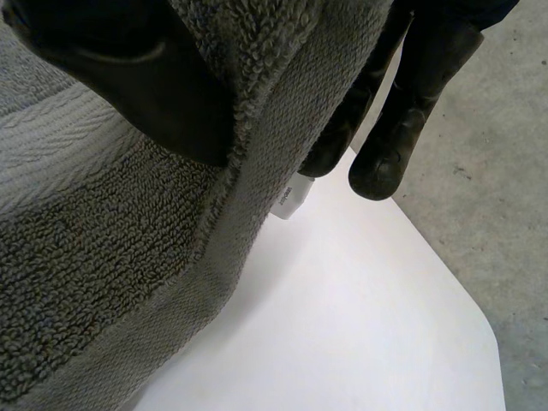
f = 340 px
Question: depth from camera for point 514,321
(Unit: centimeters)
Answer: 52.2 centimeters, roughly.

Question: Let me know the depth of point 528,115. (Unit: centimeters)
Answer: Approximately 44.9 centimeters.

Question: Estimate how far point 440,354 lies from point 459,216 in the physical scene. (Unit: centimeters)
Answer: roughly 22.8 centimeters

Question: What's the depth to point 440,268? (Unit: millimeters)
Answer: The camera is 527 millimeters from point 440,268.

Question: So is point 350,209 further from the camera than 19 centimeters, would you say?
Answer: Yes

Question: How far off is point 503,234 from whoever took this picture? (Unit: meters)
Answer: Roughly 0.499 meters.

